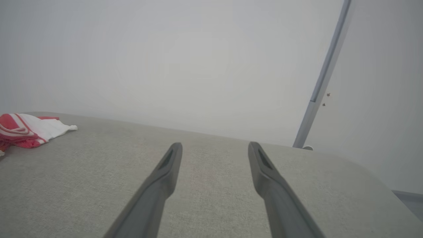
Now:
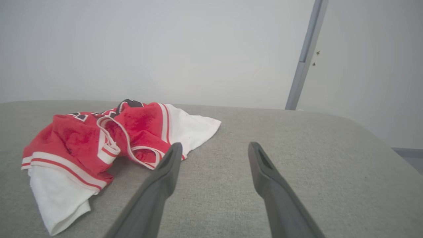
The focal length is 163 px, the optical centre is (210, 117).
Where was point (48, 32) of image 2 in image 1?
[79, 51]
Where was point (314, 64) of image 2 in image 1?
[324, 104]
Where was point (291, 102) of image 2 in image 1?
[300, 139]
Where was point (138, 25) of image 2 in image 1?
[162, 55]
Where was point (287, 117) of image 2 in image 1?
[297, 158]
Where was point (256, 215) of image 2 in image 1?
out of view
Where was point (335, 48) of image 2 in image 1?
[345, 92]
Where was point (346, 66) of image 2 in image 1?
[355, 109]
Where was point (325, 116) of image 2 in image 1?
[334, 160]
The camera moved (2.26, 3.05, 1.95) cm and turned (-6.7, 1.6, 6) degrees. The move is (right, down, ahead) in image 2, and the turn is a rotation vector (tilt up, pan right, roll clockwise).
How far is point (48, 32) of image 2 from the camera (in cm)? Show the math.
In image 1: (79, 51)
Lens distortion: too large to triangulate
Depth ≈ 49.8 cm
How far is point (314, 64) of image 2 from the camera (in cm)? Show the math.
In image 1: (324, 104)
Lens distortion: small
Without the rotation = (324, 104) rotated by (6.7, -1.6, -6) degrees = (317, 73)
Parallax in y = 73 - 64 = 9 px, too small to triangulate
Depth ≈ 55.9 cm
